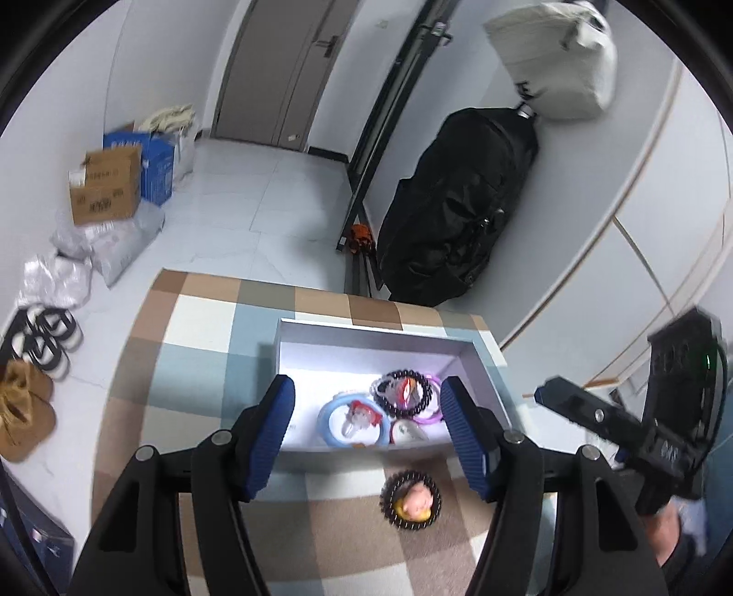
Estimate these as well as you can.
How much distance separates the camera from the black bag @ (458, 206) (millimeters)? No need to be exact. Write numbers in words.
Four hundred thirty-seven millimetres.
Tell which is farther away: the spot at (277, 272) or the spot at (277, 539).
The spot at (277, 272).
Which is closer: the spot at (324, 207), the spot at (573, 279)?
The spot at (573, 279).
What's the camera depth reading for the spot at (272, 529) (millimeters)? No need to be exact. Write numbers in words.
One hundred thirty-nine millimetres.
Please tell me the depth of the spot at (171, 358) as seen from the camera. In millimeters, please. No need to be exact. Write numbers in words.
One hundred ninety-five millimetres.
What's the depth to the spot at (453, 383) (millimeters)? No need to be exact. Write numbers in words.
One hundred seven millimetres.
